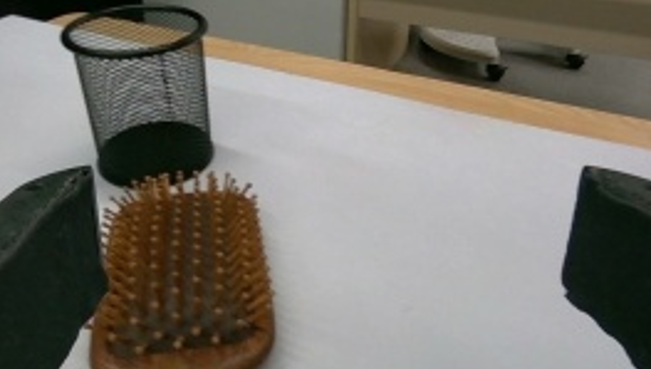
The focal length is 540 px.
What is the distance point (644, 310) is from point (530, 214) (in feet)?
0.871

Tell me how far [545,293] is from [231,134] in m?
0.240

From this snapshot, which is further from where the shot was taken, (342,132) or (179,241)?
(342,132)

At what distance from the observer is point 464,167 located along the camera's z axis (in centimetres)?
37.9

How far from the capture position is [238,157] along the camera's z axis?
38.2 centimetres

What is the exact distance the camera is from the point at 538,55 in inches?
83.53

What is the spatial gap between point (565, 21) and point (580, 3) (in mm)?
52

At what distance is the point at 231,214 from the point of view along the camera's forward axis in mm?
288

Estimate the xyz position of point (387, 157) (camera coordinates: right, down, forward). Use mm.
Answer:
(43, -20, 387)

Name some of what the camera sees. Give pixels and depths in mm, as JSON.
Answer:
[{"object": "brush", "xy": [184, 288], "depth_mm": 248}]

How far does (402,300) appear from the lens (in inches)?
10.90

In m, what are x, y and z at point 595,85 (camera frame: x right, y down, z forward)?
(0.932, -0.347, 1.921)

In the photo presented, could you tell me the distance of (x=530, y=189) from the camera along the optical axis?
35.9cm

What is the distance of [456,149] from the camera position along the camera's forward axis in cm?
39.8

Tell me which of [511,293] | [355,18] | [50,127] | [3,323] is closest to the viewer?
[3,323]

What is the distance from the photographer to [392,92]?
523mm

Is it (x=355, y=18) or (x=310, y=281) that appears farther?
(x=355, y=18)

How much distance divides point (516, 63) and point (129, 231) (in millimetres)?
2032
